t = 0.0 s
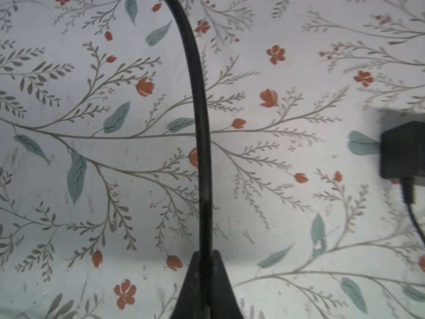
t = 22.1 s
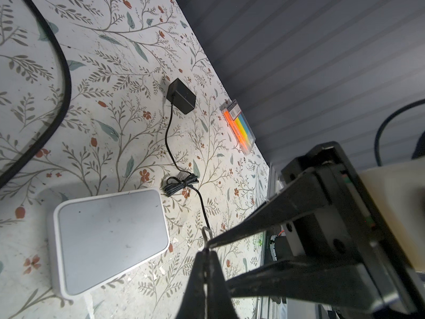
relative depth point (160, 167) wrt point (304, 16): -7.5 inches.
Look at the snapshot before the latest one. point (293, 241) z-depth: 5.2 inches.
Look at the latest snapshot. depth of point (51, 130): 6.2 inches.
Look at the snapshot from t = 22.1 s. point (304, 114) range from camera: 22.2 inches.
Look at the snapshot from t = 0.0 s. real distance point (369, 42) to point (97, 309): 11.5 inches.
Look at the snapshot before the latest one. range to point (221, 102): 5.9 inches.
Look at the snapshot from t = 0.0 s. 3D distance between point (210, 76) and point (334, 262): 6.4 inches.
